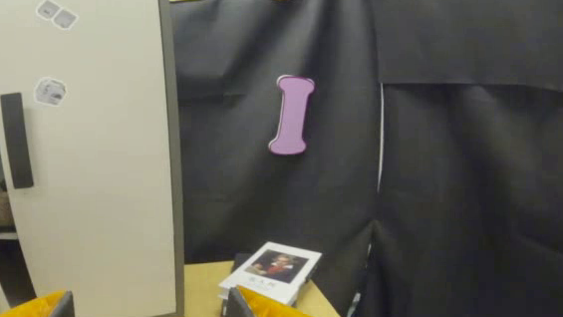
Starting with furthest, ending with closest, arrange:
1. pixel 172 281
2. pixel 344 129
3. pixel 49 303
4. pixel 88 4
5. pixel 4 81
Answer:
1. pixel 344 129
2. pixel 172 281
3. pixel 88 4
4. pixel 4 81
5. pixel 49 303

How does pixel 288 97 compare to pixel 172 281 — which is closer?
pixel 172 281

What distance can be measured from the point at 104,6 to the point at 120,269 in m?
0.488

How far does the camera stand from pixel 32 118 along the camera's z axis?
334mm

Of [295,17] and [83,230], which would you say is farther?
[295,17]

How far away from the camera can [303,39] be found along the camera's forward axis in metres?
1.076

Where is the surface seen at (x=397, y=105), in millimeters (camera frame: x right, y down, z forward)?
(446, -213, 1115)

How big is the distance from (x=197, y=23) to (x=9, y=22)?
29.08 inches

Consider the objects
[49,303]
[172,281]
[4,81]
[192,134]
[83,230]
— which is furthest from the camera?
[192,134]

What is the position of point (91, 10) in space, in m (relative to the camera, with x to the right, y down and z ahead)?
(-0.244, -0.250, 0.350)

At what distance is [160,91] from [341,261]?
44.35 inches

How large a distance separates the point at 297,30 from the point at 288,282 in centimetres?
90.6

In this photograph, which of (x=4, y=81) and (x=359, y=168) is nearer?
(x=4, y=81)

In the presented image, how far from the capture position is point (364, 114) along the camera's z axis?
3.879ft

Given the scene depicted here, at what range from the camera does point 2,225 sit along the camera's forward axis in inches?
14.99

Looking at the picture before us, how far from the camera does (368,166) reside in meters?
1.223

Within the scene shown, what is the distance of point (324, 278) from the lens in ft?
4.196

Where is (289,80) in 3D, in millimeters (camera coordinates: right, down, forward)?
(42, -299, 1083)

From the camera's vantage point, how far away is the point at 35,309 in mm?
87

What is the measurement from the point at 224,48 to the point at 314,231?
814 mm

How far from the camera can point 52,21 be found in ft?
1.056

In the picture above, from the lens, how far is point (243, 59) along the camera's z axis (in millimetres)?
1025

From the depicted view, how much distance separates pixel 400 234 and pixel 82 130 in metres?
1.128
